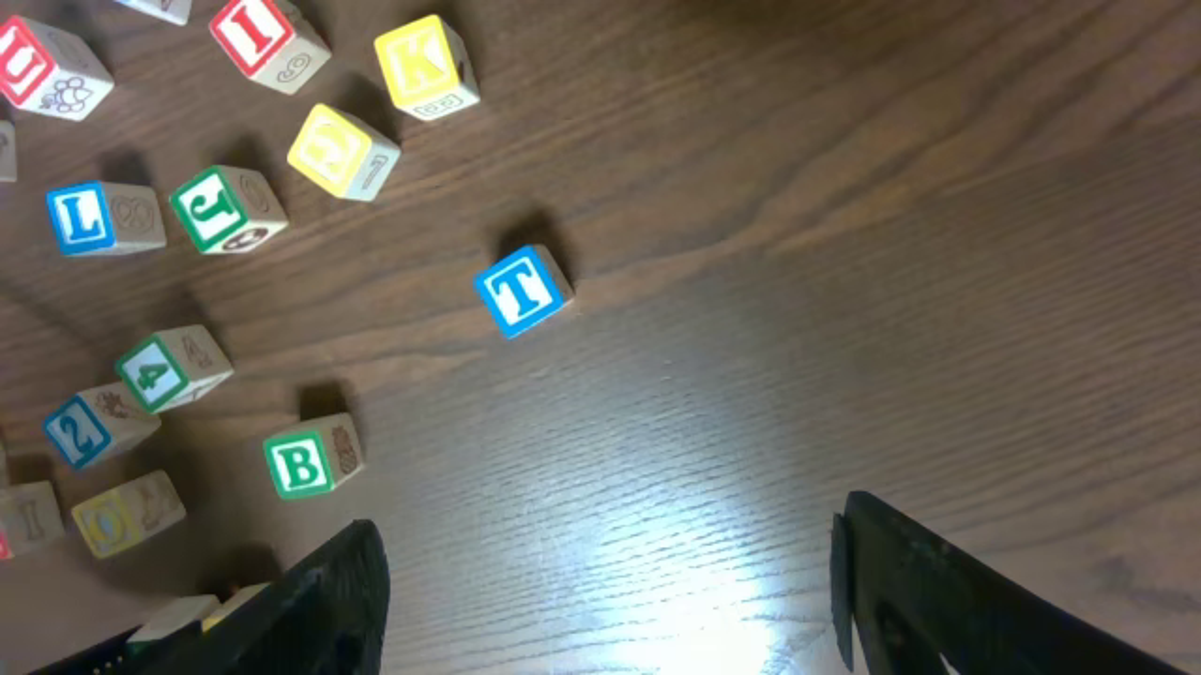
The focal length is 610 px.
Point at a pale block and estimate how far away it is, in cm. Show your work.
Location: (314, 450)
Edge pixels: (305, 423), (324, 492)
Apparent size = √((324 − 305)² + (492 − 423)²) = 72 px
Physical size ≈ 3.4 cm
Depth = focal length × physical size / apparent size = 610 × 3.4 / 72 = 28.8 cm
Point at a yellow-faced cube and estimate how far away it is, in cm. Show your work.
Location: (344, 152)
Edge pixels: (323, 186), (363, 122)
Apparent size = √((363 − 323)² + (186 − 122)²) = 75 px
Physical size ≈ 3.3 cm
Depth = focal length × physical size / apparent size = 610 × 3.3 / 75 = 26.8 cm
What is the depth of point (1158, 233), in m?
0.25
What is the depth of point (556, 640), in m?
0.32
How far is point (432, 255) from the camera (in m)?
0.29
